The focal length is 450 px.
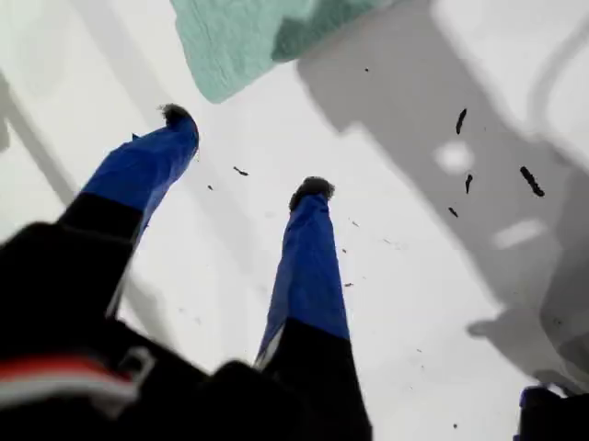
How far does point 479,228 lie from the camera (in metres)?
0.182

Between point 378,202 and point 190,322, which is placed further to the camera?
point 190,322

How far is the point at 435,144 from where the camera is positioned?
174 millimetres

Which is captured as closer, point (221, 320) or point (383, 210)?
point (383, 210)

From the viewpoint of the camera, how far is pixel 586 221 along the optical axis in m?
0.163

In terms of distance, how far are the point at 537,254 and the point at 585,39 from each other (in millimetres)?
79

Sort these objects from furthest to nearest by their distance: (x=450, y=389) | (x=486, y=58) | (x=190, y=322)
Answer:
(x=190, y=322), (x=450, y=389), (x=486, y=58)

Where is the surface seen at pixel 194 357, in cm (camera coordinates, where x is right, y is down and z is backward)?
(-7.2, 10.3, -33.8)

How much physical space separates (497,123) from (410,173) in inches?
1.46

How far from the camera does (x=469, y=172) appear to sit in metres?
0.173

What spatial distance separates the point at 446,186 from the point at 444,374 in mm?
104

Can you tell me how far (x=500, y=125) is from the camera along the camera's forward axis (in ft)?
0.526

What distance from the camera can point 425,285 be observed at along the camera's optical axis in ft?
0.681

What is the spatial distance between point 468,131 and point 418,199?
35 mm

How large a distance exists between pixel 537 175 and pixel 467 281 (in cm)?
5.5

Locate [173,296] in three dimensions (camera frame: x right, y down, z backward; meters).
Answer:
(-0.081, 0.052, -0.312)

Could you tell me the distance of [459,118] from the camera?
16.6 centimetres

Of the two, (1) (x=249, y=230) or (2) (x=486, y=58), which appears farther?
(1) (x=249, y=230)

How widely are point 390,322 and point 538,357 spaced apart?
6.6cm

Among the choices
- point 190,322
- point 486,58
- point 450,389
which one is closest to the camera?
point 486,58

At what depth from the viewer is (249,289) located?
270 millimetres

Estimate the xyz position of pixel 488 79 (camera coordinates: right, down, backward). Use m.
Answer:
(0.067, -0.048, -0.155)

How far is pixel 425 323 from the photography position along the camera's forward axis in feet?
0.717
